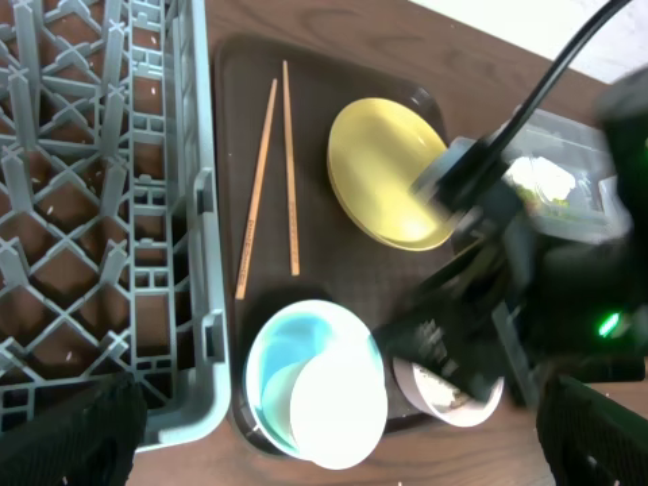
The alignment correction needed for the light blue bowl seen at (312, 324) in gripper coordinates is 2 cm to the left and 15 cm down.
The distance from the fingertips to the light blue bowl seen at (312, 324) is 28 cm.
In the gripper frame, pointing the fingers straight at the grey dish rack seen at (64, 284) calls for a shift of 19 cm to the left and 9 cm down.
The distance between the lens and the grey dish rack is 31 cm.
